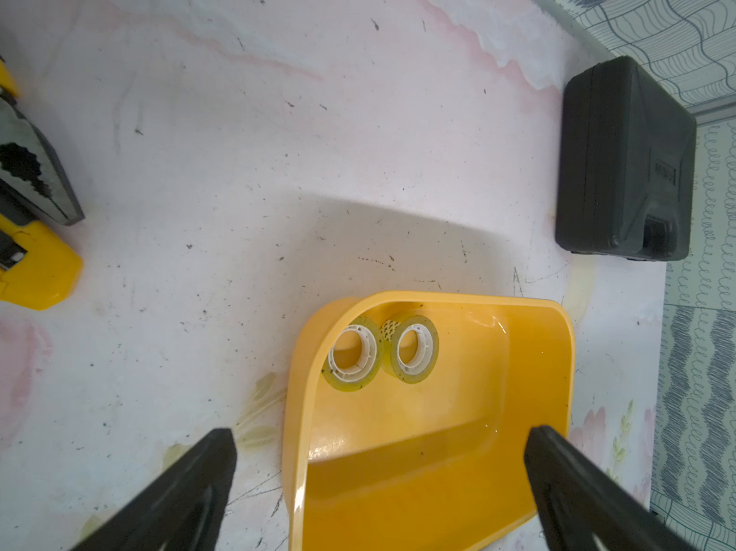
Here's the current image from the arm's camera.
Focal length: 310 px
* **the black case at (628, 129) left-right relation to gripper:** Right.
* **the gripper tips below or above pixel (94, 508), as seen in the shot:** Above.
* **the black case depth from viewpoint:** 0.314 m.
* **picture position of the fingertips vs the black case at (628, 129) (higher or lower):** Lower.
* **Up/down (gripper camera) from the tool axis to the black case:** Up.
